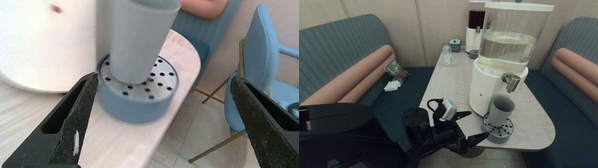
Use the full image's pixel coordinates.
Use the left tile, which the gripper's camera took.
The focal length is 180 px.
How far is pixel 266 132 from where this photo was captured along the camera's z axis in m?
0.086

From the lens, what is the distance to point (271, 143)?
8.3cm

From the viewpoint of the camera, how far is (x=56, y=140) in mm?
73

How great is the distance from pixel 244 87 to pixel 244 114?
0.052 ft

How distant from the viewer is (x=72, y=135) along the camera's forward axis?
0.085 m

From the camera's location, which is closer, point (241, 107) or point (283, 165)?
point (283, 165)

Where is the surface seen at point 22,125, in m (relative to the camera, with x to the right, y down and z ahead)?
(-0.204, 0.066, 0.291)

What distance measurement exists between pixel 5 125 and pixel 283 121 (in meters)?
0.353

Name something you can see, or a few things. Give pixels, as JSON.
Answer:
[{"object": "round perforated drip tray", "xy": [139, 94]}, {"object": "grey-blue cup", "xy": [140, 33]}, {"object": "blue chair", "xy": [261, 67]}]

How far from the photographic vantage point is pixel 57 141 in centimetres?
7.3

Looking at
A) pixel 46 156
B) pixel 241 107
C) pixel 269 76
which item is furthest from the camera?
pixel 269 76

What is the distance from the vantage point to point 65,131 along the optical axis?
3.08 inches

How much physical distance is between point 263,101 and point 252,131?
0.71 inches

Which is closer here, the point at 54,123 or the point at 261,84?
the point at 54,123

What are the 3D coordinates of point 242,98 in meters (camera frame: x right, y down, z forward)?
(0.056, 0.009, 0.112)

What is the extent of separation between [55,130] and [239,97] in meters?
0.106

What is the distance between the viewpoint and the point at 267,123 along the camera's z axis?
86mm

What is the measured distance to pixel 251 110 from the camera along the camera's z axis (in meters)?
0.100
